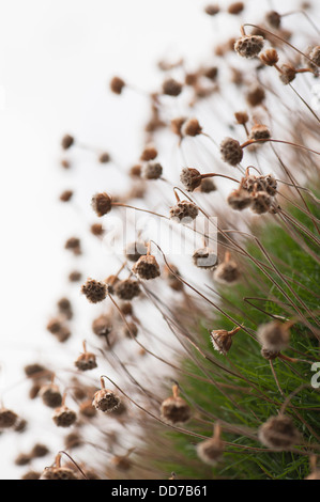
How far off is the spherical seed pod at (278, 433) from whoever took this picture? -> It's 32.4 centimetres away.
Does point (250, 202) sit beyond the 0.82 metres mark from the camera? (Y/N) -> N.
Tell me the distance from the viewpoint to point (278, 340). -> The camera is 32.0 centimetres from point (278, 340).
